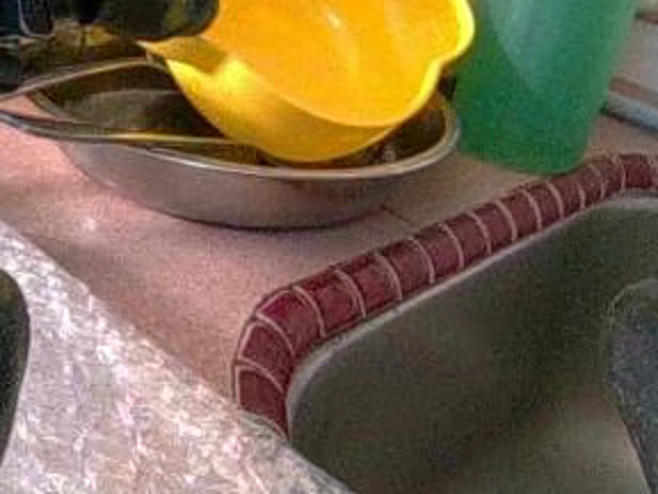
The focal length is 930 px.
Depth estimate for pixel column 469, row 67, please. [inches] 15.7
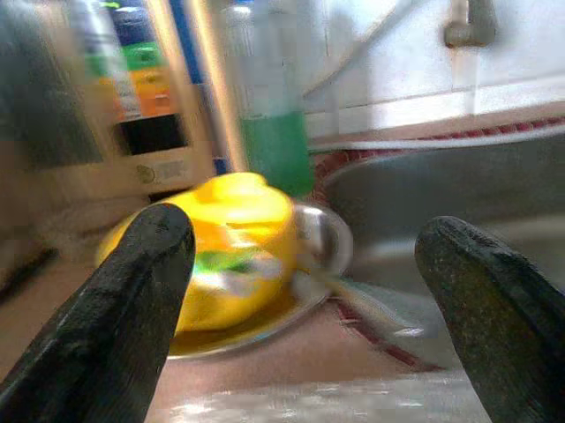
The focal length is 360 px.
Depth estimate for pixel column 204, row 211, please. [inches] 10.1
